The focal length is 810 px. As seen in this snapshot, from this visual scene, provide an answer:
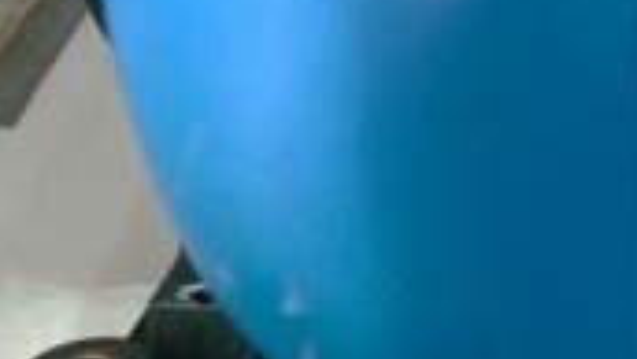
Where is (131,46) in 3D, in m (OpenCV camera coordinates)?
(-0.012, -0.009, 0.055)

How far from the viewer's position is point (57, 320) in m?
0.458

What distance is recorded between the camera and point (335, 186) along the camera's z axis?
0.048 meters

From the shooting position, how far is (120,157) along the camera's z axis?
1.278 metres

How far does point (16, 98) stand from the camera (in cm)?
140.0

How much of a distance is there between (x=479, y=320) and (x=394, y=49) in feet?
0.059

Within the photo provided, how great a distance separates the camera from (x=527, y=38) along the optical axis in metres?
0.043

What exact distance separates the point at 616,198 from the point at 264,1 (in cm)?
2.3

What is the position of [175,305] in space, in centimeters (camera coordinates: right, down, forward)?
(-1.3, 1.2, 7.8)

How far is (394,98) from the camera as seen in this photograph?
0.148 feet

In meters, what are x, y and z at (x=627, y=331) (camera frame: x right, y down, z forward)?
(0.019, 0.010, 0.049)

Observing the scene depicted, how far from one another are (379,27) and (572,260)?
0.018 m

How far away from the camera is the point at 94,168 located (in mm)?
1269

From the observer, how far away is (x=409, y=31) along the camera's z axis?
4.4cm

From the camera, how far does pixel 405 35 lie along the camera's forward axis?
1.73 inches
